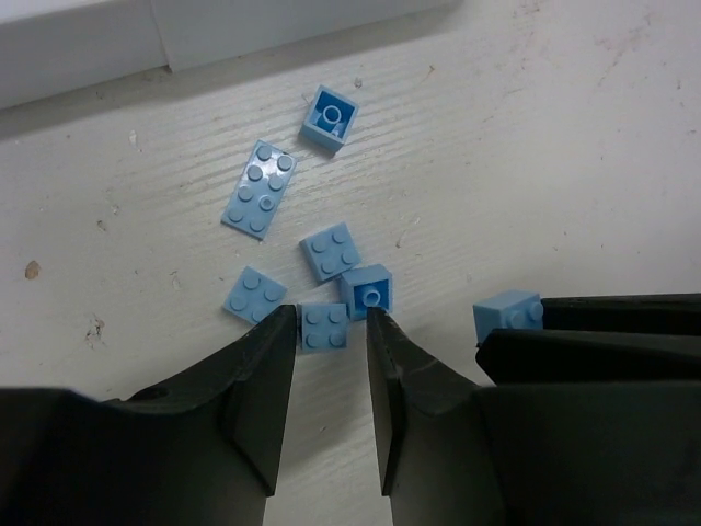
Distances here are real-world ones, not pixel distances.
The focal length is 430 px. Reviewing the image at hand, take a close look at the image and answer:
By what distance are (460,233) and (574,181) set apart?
0.063 meters

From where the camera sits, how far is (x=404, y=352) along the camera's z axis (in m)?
0.100

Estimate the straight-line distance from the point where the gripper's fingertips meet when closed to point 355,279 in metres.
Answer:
0.014

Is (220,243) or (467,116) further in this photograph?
(467,116)

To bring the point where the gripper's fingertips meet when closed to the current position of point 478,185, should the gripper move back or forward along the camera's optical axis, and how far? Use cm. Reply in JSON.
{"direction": "forward", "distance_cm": 2.8}

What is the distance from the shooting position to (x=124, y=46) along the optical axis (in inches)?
4.85

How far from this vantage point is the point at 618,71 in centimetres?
20.0

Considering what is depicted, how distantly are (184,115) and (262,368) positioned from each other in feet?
0.317

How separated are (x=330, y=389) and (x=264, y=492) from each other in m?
0.055

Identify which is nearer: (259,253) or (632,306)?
(632,306)

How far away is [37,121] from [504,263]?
0.176 meters

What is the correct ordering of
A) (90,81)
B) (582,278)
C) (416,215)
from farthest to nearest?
(582,278)
(416,215)
(90,81)

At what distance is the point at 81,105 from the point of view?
13.8 centimetres

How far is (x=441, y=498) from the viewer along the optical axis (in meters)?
0.058

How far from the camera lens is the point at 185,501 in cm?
6.3

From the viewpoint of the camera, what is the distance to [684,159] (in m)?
0.210

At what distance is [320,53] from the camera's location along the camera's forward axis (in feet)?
0.527

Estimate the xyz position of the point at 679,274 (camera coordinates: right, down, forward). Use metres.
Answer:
(0.159, 0.003, 0.207)

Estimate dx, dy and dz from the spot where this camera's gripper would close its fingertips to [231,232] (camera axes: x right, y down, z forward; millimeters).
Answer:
(-37, -29, 1)

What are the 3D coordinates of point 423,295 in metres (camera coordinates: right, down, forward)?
(0.028, 0.010, 0.170)

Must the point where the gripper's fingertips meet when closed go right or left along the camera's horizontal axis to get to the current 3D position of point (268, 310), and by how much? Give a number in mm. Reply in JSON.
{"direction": "left", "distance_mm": 23}

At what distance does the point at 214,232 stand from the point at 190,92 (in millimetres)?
49

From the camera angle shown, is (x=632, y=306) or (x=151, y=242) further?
(x=151, y=242)

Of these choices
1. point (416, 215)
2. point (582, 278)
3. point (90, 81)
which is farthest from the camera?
point (582, 278)

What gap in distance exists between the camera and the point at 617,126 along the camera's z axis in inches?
7.83

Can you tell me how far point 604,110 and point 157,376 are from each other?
0.720 feet

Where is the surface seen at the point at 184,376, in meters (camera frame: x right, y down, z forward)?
(-0.034, 0.022, 0.086)
